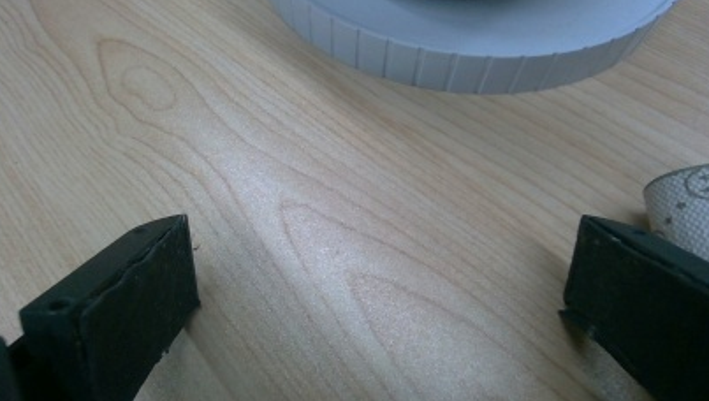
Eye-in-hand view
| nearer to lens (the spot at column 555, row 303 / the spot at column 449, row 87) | spot at column 555, row 303 |
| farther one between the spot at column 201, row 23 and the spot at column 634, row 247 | spot at column 201, row 23 |
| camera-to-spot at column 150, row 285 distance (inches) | 2.5 |
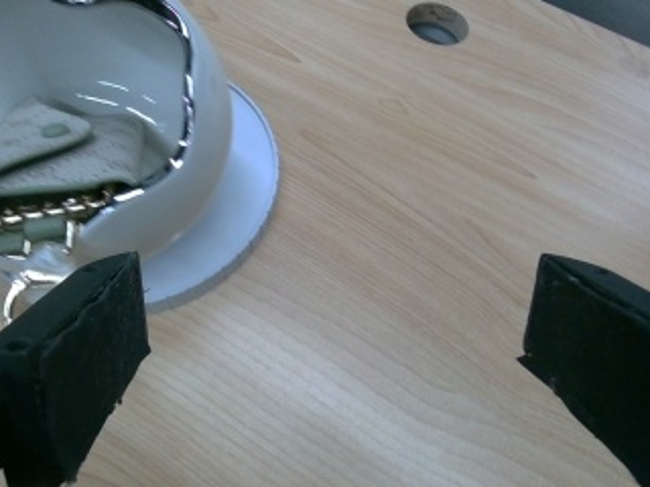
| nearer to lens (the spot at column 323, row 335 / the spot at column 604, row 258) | spot at column 323, row 335 |
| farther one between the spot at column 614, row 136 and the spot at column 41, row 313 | spot at column 614, row 136 |
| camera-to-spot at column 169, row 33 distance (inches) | 6.4 |
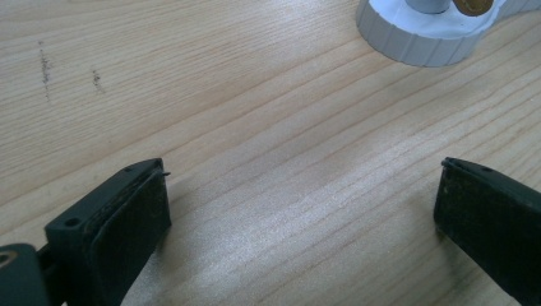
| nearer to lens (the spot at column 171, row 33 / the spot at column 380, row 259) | spot at column 380, row 259 |
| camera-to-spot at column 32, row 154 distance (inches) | 4.2 |
